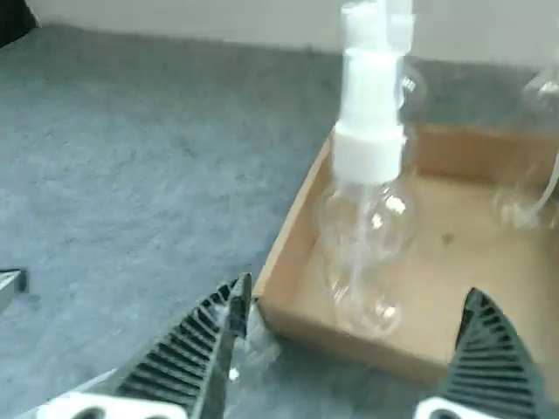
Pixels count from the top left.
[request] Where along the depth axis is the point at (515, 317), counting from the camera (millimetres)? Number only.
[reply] 202
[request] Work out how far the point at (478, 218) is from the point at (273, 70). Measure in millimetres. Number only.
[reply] 263
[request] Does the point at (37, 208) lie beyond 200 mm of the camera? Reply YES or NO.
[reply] YES.
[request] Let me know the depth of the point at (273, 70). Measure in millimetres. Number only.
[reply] 414
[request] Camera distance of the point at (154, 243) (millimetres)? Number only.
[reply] 275
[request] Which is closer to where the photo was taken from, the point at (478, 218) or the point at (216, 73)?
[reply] point at (478, 218)
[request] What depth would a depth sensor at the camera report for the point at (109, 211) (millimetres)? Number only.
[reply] 303
